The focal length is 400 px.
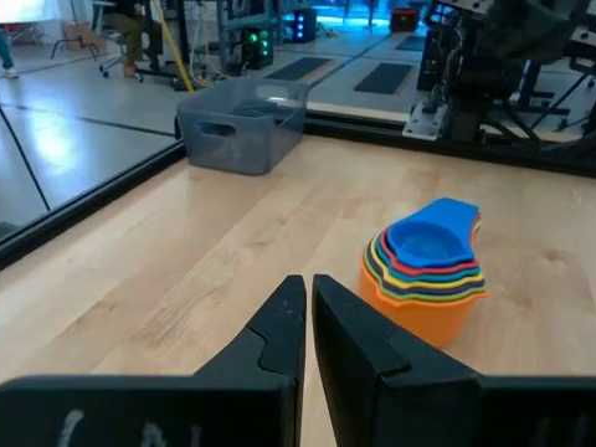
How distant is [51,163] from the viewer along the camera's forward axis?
2.523m

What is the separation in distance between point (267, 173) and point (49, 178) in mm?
2349

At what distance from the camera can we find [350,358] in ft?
0.234

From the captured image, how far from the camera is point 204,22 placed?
167.41 inches

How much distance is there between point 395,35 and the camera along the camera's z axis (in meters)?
5.647

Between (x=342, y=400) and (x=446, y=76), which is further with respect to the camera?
(x=446, y=76)

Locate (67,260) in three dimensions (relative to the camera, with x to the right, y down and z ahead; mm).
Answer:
(-223, 35, 370)

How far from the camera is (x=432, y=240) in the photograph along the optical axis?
0.296 meters

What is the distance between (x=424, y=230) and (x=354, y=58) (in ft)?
17.260

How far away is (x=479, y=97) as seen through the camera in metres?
0.573

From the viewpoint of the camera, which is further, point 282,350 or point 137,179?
point 137,179

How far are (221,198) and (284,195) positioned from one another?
0.077m

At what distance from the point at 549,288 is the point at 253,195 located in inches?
12.41

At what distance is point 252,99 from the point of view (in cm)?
68.1

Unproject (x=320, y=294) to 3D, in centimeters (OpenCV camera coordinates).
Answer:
(0.5, 1.6, 9.1)

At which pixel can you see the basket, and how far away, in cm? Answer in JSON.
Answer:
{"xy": [237, 122], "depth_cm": 50.0}

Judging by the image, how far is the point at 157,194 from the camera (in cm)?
48.6

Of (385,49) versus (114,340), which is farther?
(385,49)
